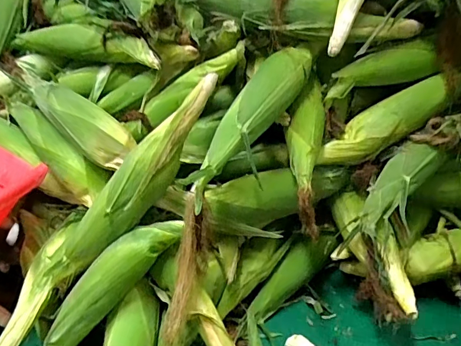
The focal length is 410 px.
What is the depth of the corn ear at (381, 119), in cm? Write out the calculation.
Edges: (317, 164), (444, 83)
Real size: about 22.7 cm
Apparent size = sqrt((444 - 317)^2 + (164 - 83)^2) = 151 px
Depth = focal length * real size / apparent size = 410 * 22.7 / 151 = 61.6 cm
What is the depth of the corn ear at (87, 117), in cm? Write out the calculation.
Edges: (25, 76), (126, 155)
Real size: about 20.3 cm
Apparent size = sqrt((126 - 25)^2 + (155 - 76)^2) = 128 px
Depth = focal length * real size / apparent size = 410 * 20.3 / 128 = 65.0 cm
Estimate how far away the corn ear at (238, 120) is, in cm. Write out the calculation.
Edges: (310, 50), (195, 209)
Real size: about 26.7 cm
Apparent size = sqrt((310 - 195)^2 + (209 - 50)^2) = 196 px
Depth = focal length * real size / apparent size = 410 * 26.7 / 196 = 55.9 cm
